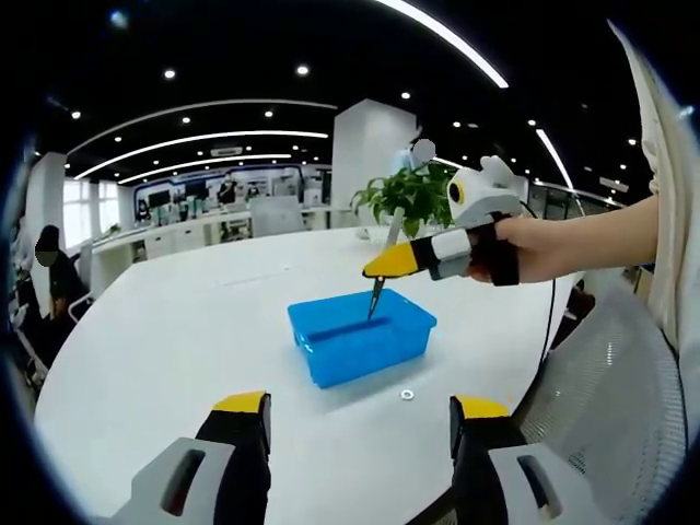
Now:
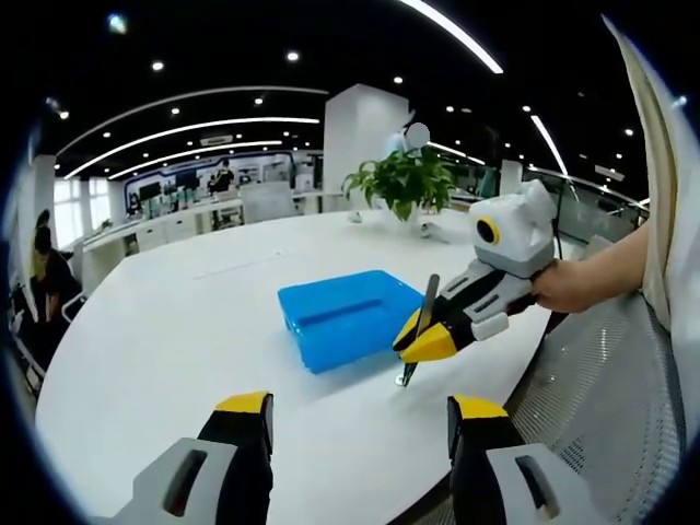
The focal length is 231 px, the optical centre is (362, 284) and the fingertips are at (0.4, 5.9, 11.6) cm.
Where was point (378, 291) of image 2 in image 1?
[386, 309]
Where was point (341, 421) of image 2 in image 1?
[348, 434]
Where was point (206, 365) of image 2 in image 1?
[213, 376]
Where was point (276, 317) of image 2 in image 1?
[284, 332]
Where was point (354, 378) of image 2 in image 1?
[362, 394]
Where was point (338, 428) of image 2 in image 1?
[345, 441]
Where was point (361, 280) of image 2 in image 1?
[369, 298]
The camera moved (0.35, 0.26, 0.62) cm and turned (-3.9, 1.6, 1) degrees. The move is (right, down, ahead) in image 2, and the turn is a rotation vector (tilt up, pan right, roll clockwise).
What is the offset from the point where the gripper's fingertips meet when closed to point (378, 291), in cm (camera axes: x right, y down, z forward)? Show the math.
Same point in image 1: (386, 309)
Lens distortion: small
Without the rotation = (386, 309) rotated by (3.9, -1.6, -1) degrees = (380, 293)
Parallax in x = 380 - 378 = 2 px, too small to triangulate
Depth by eye ≈ 36.9 cm
Right of the camera = (x - centre x) × depth / focal length = (378 - 362) × 36.9 / 231 = 2.6 cm
Down from the camera = (y - centre y) × depth / focal length = (291 - 284) × 36.9 / 231 = 1.1 cm
Offset = (right, down, depth) - fingertips = (2.6, 1.1, 36.9) - (0.4, 5.9, 11.6) = (2.2, -4.8, 25.3) cm
If I closed now, would that point be between the fingertips? no
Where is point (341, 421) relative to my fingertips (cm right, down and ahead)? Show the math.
Same point in image 1: (348, 434)
Lens distortion: too large to triangulate
Depth by eye ≈ 18.4 cm
Right of the camera ≈ -1.9 cm
Down from the camera ≈ 12.5 cm
Offset = (right, down, depth) - fingertips = (-1.9, 12.5, 18.4) - (0.4, 5.9, 11.6) = (-2.3, 6.6, 6.8) cm
If I closed now, would that point be between the fingertips? no
